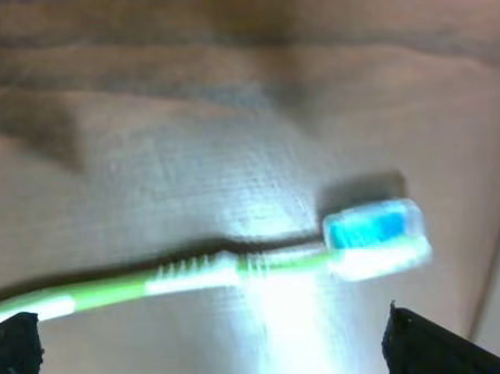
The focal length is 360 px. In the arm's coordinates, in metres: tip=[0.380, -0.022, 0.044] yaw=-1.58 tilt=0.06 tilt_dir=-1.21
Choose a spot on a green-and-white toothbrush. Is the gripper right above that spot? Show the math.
Green-and-white toothbrush: pixel (374, 233)
Going straight down, the gripper lands at: (195, 225)
Gap right in the image ≈ 0.071 m
Gap up in the image ≈ -0.001 m
Image right, in the arm's axes = (cos(yaw), sin(yaw)) = (cos(-1.58), sin(-1.58)) = (-0.009, -1.000)
Image up, in the arm's axes = (-sin(yaw), cos(yaw)) = (1.000, -0.009)
Move = gap right · image right + gap up · image up = 0.071 · (-0.009, -1.000) + (-0.001) · (1.000, -0.009) = (-0.002, -0.071) m
Goal = tip + move = (0.380, -0.022) + (-0.002, -0.071) = (0.378, -0.093) m
Distance to move = √((-0.002)² + (-0.071)²) = 0.071 m
Lined up (within 0.02 m)? 0.071 ≥ 0.02, so no
